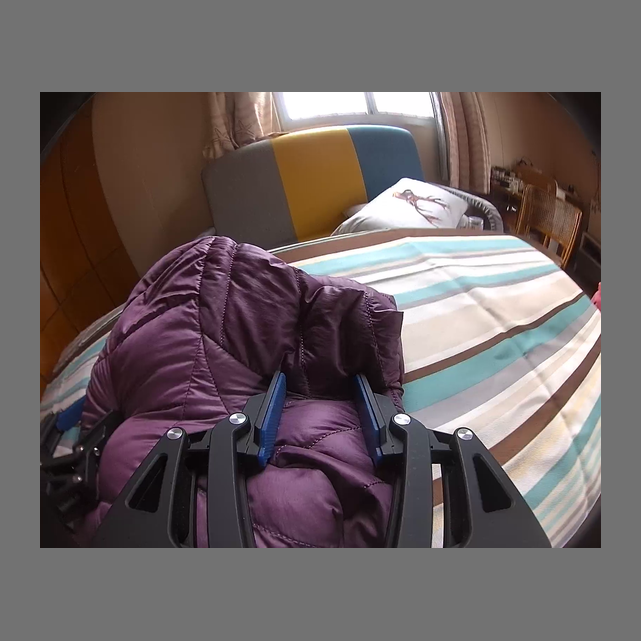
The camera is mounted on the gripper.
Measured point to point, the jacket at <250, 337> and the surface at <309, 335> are 34 mm apart.
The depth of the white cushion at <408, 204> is 600 mm.
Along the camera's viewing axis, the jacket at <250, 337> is 120 mm out.
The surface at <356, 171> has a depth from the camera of 851 mm.
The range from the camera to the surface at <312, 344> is 122 mm.
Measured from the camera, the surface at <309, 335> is 124 mm away.
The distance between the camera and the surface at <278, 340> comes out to 122 mm.
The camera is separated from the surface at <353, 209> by 897 mm.
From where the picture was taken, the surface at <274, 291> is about 130 mm away.
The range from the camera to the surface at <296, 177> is 831 mm.
